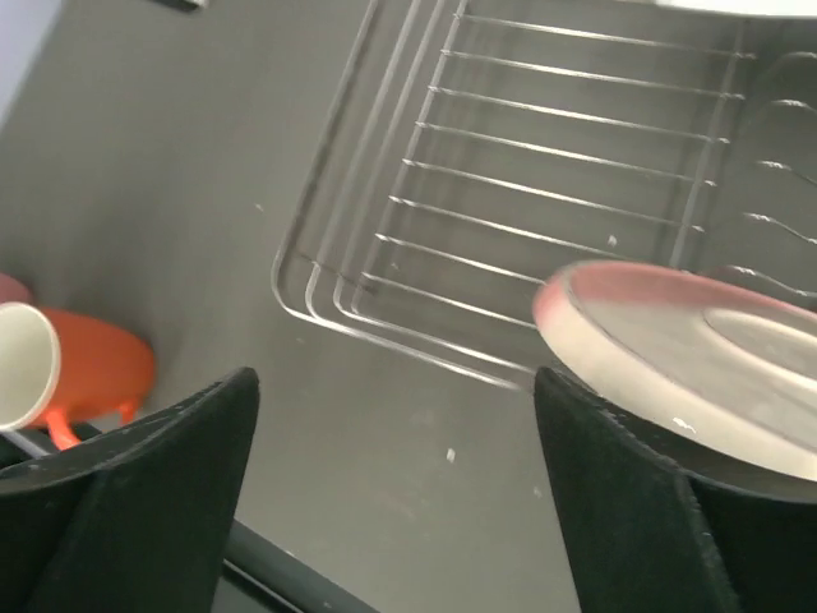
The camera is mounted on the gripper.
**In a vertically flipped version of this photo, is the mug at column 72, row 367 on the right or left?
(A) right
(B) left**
(B) left

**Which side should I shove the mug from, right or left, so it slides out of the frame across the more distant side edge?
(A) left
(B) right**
(A) left

